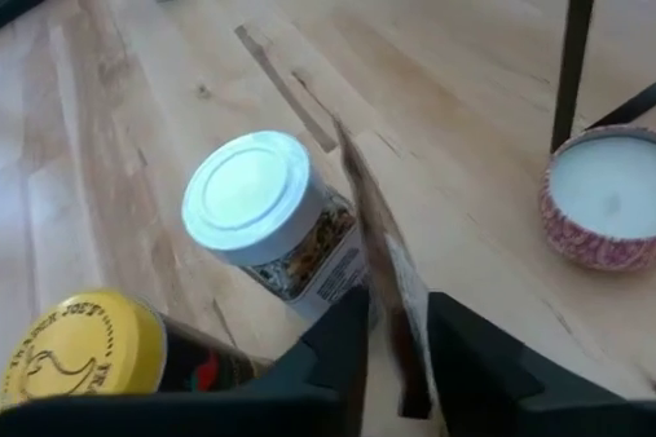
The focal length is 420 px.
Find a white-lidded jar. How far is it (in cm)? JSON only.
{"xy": [268, 217], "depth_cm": 12.0}
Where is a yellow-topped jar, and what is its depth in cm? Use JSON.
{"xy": [104, 347], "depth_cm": 11.4}
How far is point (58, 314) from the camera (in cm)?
12.5
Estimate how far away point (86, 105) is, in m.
0.395
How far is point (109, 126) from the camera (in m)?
0.366
